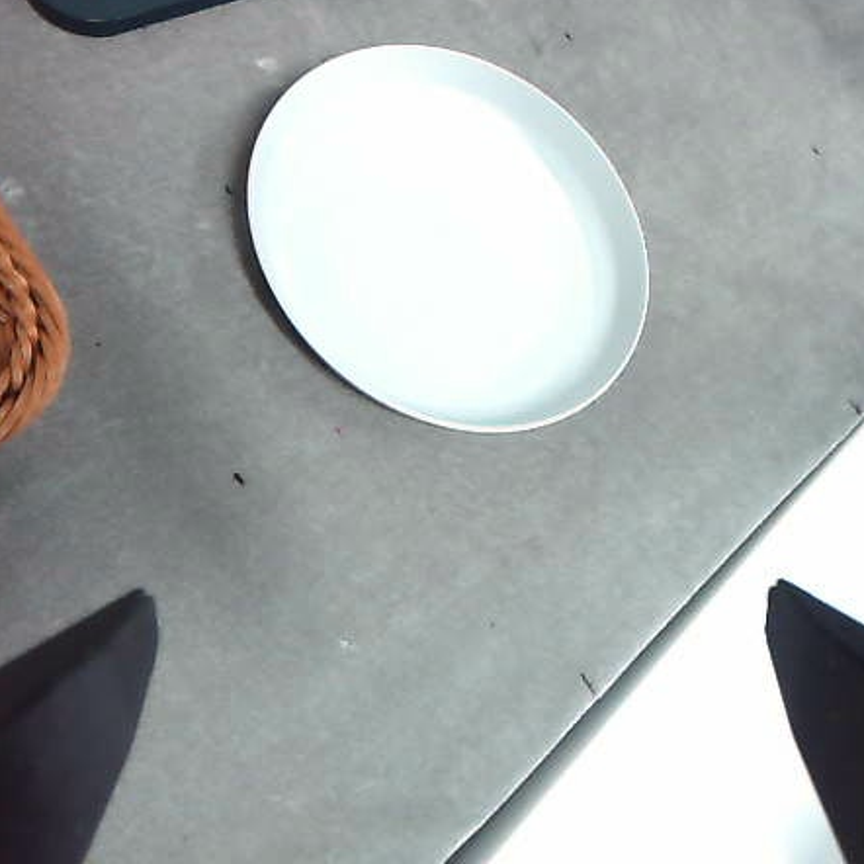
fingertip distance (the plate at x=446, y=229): 30 cm.
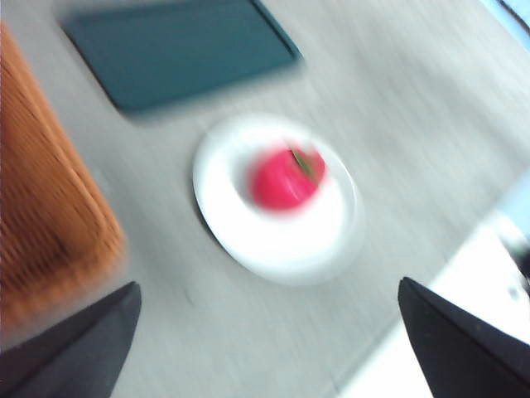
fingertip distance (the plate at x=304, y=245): 28 cm.
